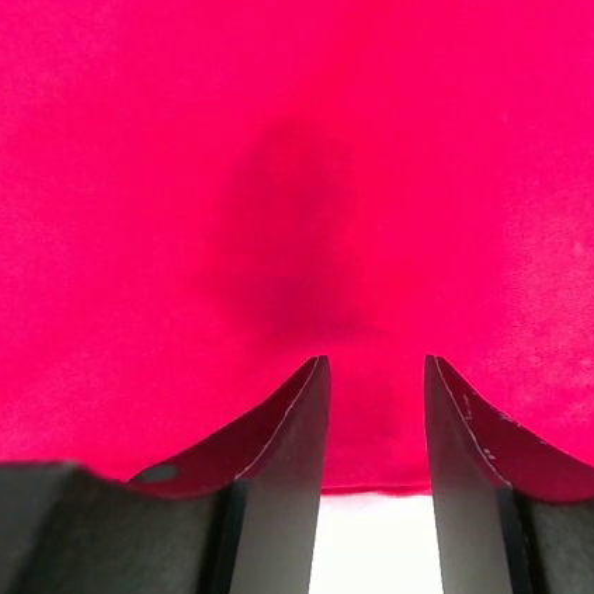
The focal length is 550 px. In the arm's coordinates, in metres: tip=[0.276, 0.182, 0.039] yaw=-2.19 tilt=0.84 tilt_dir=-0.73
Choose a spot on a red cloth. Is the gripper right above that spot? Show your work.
Red cloth: pixel (214, 173)
Where the gripper would land: (366, 358)
Offset right in the image ≈ -0.046 m
Offset up in the image ≈ 0.057 m
Image right, in the arm's axes = (cos(yaw), sin(yaw)) = (cos(-2.19), sin(-2.19)) = (-0.580, -0.814)
Image up, in the arm's axes = (-sin(yaw), cos(yaw)) = (0.814, -0.580)
Move = offset right × image right + offset up × image up = -0.046 × (-0.580, -0.814) + 0.057 × (0.814, -0.580) = (0.073, 0.004) m
Target = tip + move = (0.276, 0.182) + (0.073, 0.004) = (0.349, 0.186) m
Length of the move = √(0.073² + 0.004²) = 0.073 m
Lined up (within 0.02 m)? 0.073 ≥ 0.02, so no
